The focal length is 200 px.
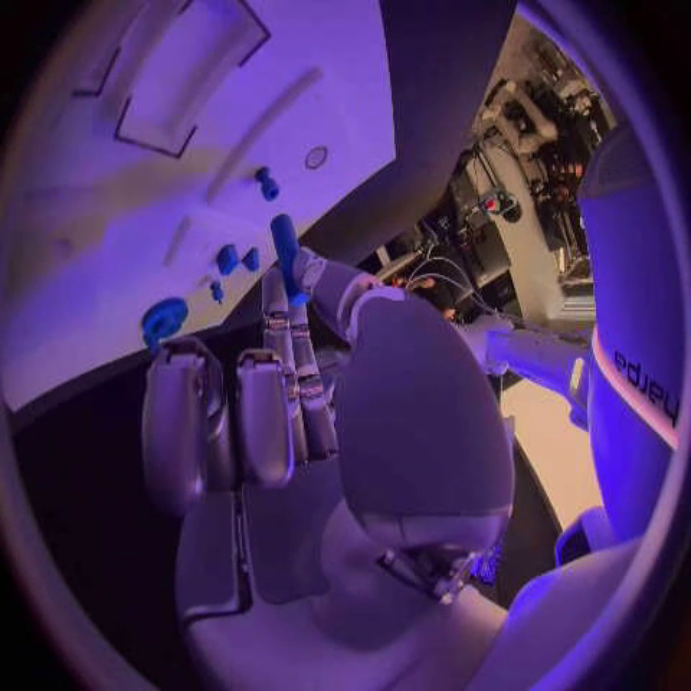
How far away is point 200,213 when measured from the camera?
0.120m

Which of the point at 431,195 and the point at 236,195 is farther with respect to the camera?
the point at 431,195

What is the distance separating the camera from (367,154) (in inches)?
7.09

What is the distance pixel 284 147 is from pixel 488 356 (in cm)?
51.7

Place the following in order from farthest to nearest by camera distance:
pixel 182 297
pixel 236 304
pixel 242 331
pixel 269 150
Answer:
pixel 242 331 → pixel 236 304 → pixel 182 297 → pixel 269 150

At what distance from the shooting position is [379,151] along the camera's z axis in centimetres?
18.4

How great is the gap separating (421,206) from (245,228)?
47.5 cm

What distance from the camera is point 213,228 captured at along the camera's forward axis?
141 millimetres

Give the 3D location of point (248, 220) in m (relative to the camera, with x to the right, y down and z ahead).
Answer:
(-0.091, -0.098, 0.164)

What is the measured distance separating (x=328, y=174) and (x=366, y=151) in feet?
0.160

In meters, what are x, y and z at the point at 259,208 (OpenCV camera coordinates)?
(-0.077, -0.105, 0.159)

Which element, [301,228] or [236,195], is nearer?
[236,195]

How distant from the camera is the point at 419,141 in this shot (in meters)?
0.196

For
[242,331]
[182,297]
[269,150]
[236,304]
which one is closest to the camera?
[269,150]

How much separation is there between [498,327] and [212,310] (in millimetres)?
614

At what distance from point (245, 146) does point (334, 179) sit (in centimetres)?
11.9

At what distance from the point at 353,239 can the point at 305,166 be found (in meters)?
0.283

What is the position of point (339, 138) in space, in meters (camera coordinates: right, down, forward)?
(-0.001, -0.151, 0.139)

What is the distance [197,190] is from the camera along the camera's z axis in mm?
102

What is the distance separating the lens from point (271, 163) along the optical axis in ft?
0.400

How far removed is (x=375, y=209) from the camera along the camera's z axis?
33.2 centimetres

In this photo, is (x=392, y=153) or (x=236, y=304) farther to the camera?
(x=236, y=304)

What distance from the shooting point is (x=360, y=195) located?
25.8 cm
